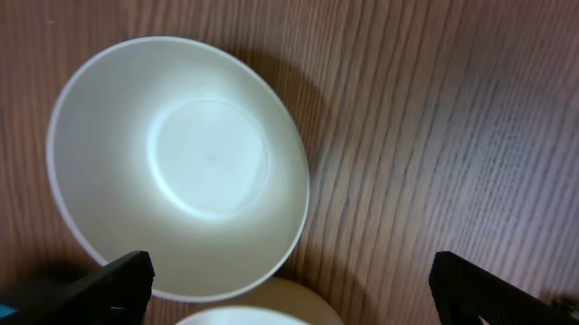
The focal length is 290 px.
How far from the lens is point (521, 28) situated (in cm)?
18.7

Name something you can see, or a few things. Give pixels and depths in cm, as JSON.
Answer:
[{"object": "white bowl", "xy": [176, 167], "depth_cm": 24.4}]

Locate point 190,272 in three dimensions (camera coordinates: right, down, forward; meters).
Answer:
(-0.072, 0.083, 0.219)

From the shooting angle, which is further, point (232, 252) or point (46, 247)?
point (46, 247)

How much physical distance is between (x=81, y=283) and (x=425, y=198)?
0.22 m

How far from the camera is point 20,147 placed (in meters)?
0.26

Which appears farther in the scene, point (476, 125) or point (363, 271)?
point (363, 271)

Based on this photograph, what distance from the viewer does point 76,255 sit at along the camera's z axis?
0.28 meters

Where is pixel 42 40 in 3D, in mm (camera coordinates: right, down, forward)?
(-196, -97, 233)

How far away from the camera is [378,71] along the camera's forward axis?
20.5 cm

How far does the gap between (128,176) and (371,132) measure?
196 mm

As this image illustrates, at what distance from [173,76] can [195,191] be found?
0.10 m

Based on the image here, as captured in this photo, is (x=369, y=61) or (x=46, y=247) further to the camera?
(x=46, y=247)

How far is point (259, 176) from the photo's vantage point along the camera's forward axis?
235 millimetres

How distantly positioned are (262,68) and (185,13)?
0.07 meters

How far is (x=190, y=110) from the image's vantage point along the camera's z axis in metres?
0.23

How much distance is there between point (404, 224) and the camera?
23.1cm

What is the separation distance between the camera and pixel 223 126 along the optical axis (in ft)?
0.75
